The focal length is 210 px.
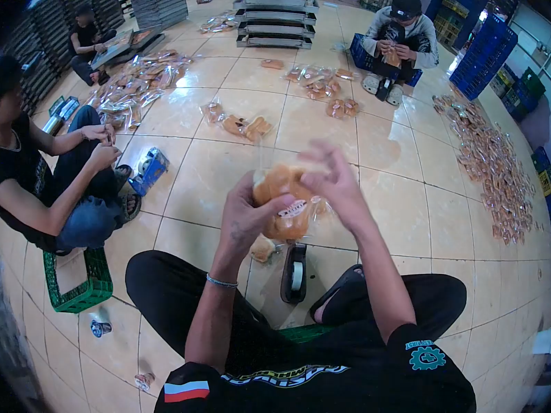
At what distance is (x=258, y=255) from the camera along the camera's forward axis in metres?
0.729

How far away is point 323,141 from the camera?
0.333 m

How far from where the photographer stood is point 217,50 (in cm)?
128.9

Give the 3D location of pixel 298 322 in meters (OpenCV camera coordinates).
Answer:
(0.077, 0.409, 0.665)

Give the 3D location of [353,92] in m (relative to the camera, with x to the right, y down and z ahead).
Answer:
(0.494, -0.733, 1.140)

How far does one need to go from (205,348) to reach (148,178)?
29.37 inches

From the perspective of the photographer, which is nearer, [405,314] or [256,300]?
[405,314]

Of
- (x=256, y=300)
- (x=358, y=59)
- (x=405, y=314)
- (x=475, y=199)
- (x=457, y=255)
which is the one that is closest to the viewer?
(x=405, y=314)

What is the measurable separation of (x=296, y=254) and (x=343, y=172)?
0.433 metres

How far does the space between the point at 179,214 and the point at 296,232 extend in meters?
0.594

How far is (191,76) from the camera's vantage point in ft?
3.687

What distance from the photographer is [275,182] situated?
12.02 inches

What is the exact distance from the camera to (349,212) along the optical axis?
11.50 inches

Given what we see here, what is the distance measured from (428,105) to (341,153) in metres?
1.559

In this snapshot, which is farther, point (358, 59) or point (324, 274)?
point (358, 59)

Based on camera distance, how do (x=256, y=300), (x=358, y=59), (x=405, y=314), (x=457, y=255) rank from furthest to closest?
(x=358, y=59) → (x=457, y=255) → (x=256, y=300) → (x=405, y=314)

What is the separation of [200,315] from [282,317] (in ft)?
1.515

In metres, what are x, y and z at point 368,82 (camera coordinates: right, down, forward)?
(0.621, -0.836, 1.145)

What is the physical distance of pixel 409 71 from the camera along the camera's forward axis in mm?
988

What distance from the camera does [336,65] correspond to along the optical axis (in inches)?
48.52

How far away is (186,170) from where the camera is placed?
853 mm

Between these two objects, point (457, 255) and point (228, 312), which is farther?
point (457, 255)

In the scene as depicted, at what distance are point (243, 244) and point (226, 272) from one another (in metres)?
0.049
